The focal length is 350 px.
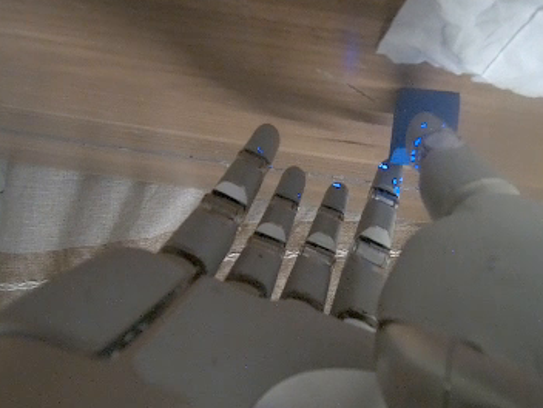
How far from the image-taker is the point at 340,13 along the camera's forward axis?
0.352 ft

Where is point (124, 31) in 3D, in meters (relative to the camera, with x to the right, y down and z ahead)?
(-0.056, -0.062, 0.149)

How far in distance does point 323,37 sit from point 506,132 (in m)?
0.114

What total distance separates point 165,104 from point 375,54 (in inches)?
5.52

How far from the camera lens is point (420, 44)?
0.355 feet

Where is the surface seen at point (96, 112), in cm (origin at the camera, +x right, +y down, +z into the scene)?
(-11.8, -5.9, 26.8)

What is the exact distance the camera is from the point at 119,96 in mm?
225

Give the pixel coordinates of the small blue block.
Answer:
(423,116)

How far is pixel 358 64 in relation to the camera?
0.436 feet

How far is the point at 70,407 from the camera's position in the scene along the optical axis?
0.055m

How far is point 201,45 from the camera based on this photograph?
0.477ft

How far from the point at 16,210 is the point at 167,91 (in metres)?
0.620

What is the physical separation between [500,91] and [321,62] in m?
0.073

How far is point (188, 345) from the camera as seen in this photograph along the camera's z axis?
64mm

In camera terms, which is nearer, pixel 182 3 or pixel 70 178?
pixel 182 3

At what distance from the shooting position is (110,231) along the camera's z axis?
65.0 cm

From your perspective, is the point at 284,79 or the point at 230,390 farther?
the point at 284,79

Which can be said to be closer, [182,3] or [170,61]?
[182,3]
